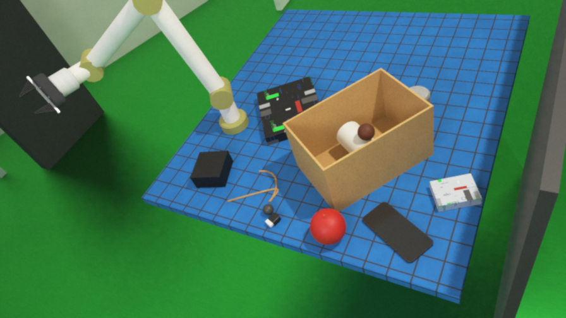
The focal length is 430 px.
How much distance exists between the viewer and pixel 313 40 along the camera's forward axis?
159.8 cm

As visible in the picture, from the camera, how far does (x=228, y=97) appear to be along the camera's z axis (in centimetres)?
126.4

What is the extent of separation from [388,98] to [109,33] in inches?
30.09

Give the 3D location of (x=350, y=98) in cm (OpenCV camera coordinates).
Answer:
(17.8, -16.0, 113.5)

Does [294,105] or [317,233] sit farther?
[294,105]

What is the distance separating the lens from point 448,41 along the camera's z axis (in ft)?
4.576

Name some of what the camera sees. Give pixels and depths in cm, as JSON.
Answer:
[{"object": "box", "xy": [455, 192], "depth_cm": 99.6}, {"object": "plug", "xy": [273, 219], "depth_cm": 108.5}]

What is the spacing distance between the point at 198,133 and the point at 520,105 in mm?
1673

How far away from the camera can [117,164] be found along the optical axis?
2.682 m

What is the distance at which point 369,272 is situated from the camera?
963mm

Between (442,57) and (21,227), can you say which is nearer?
(442,57)

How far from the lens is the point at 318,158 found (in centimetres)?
120.1

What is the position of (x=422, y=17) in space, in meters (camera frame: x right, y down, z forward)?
(0.490, -0.494, 1.514)

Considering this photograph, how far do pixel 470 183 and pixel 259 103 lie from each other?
0.674 m

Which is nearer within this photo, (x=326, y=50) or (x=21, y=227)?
(x=326, y=50)

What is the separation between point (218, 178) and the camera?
3.929 feet

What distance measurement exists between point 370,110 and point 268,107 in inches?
12.88

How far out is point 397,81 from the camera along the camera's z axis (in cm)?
107.8
